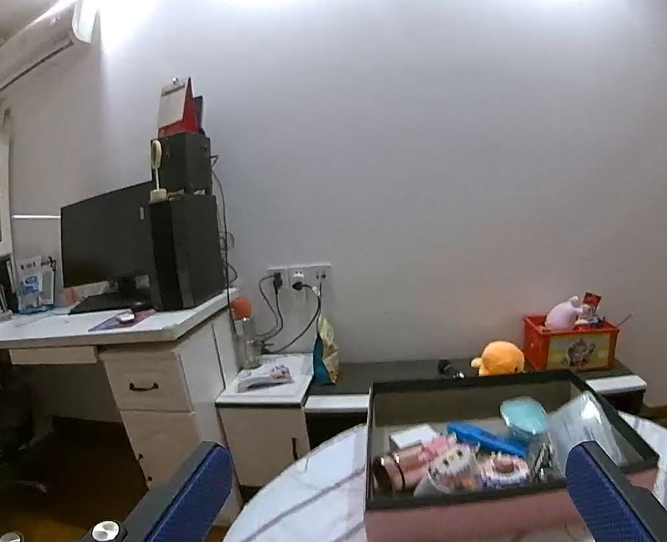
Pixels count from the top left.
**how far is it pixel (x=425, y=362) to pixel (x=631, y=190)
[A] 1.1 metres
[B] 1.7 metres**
[A]

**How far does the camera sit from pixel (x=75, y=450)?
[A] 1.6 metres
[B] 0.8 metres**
[A]

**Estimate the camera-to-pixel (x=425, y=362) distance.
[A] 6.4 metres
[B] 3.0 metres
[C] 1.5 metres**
[C]

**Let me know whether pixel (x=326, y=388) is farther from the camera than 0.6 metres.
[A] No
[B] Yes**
[B]

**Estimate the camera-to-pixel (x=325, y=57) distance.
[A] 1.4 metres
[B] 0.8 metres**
[A]

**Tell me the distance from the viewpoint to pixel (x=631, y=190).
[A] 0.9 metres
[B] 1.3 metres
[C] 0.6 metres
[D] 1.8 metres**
[B]

